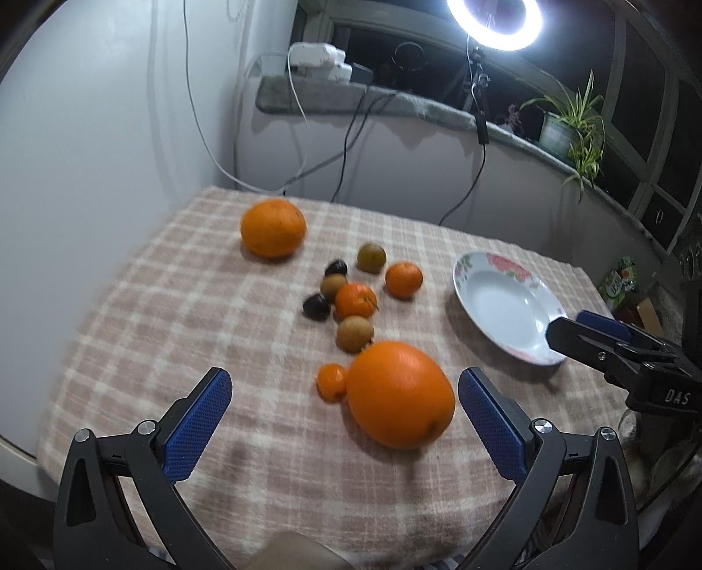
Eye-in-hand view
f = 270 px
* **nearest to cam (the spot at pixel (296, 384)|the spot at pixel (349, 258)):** The spot at pixel (296, 384)
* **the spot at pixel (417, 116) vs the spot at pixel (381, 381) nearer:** The spot at pixel (381, 381)
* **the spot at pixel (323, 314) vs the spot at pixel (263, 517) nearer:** The spot at pixel (263, 517)
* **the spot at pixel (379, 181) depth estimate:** 534 millimetres
